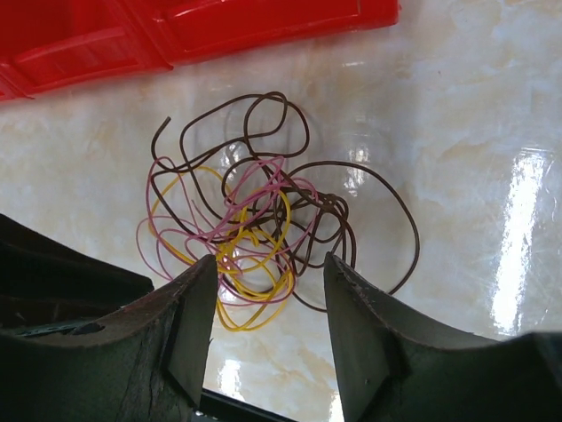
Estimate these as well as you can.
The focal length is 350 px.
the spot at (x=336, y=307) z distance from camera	11.8 centimeters
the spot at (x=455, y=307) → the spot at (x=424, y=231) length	4.2 centimeters
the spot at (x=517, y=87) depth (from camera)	15.6 centimeters
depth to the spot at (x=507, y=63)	15.6 centimeters
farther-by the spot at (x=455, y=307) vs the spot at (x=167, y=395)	10.0 centimeters
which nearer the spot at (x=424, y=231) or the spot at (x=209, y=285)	the spot at (x=209, y=285)
